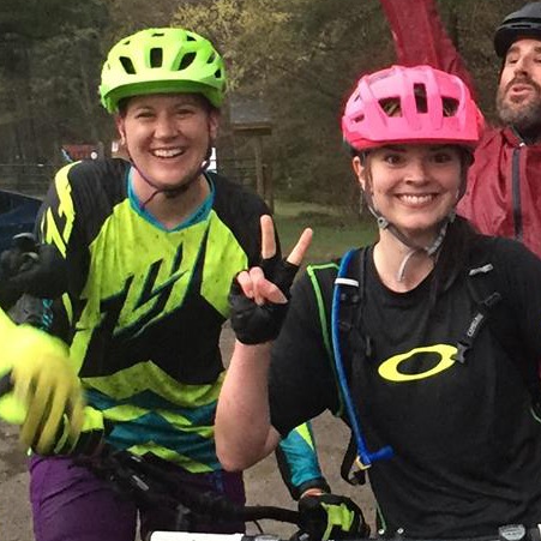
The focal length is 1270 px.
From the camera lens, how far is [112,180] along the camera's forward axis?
11.3 ft

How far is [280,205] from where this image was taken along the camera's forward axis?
39.3 m

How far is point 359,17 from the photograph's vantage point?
87.4 feet

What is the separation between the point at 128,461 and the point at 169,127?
914mm

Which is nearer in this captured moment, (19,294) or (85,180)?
(19,294)

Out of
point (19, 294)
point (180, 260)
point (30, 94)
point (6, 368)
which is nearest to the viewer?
point (6, 368)

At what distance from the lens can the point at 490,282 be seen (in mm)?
2663

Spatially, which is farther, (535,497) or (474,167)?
(474,167)

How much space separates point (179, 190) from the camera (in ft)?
11.0

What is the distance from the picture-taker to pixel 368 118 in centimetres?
269

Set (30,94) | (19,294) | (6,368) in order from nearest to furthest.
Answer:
(6,368) → (19,294) → (30,94)

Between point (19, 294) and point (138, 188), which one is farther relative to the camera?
point (138, 188)

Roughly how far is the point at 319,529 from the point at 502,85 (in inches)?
57.5

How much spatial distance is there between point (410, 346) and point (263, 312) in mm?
386

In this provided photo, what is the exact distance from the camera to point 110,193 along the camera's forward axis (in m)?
3.43

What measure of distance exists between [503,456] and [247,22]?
3360 centimetres

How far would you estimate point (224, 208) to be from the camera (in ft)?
11.4

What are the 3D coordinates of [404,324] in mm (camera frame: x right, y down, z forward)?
(278, 113, 2661)

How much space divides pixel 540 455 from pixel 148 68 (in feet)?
4.73

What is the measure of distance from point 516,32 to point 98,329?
55.9 inches

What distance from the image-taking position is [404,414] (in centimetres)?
264

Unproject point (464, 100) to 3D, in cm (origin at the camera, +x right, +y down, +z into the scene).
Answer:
(41, -36, 274)

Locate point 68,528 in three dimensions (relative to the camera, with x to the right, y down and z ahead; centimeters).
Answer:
(-52, 67, 324)
